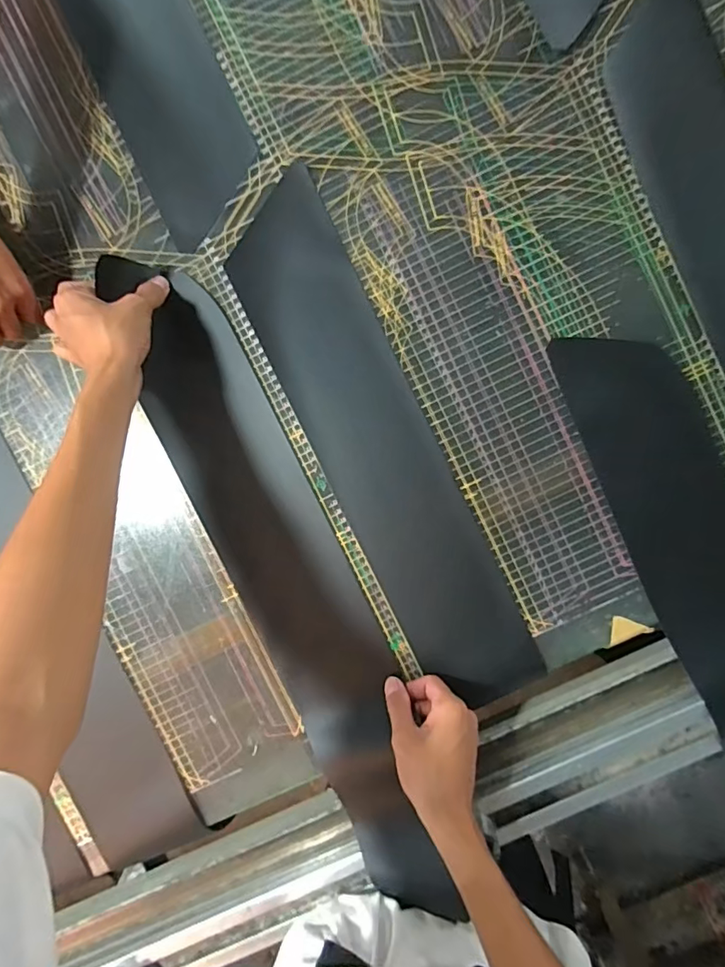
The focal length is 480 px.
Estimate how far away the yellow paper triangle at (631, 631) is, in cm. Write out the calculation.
Endpoints: (609, 645), (655, 628)
Actual size: about 4.9 cm
Size in the image = sqrt((655 - 609)^2 + (645 - 628)^2) = 49 px
Depth = focal length * actual size / size in the image = 480 * 4.9 / 49 = 48.0 cm
